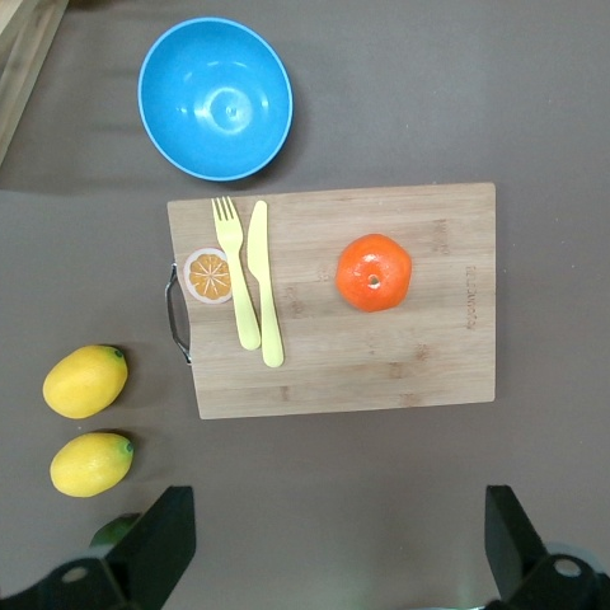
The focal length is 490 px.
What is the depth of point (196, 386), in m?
0.534
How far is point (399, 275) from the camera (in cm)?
46.1
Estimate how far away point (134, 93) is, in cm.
47.6
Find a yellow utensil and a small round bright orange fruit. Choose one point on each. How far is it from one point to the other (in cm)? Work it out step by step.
Yellow utensil: pixel (229, 225), depth ~ 49.1 cm
Small round bright orange fruit: pixel (372, 278), depth ~ 45.7 cm
Difference across the image ~ 15.4 cm
Depth difference = 49.1 - 45.7 = 3.4 cm
Distance = sqrt(difference across the image**2 + depth difference**2) = sqrt(15.4**2 + 3.4**2) = 15.8 cm
